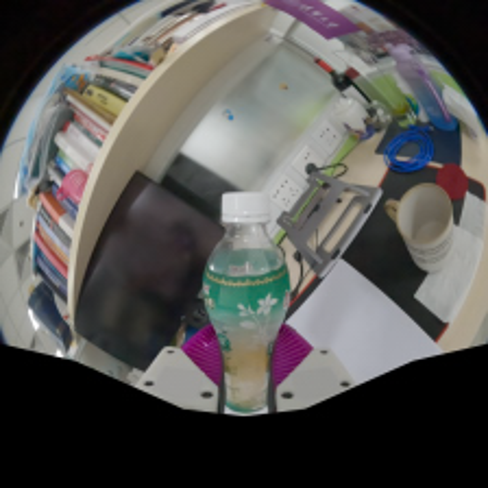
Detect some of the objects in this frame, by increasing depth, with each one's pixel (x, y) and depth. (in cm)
- white paper sheet: [349, 316]; 25.6 cm
- black desk mat: [377, 251]; 26.9 cm
- black monitor: [144, 271]; 44.6 cm

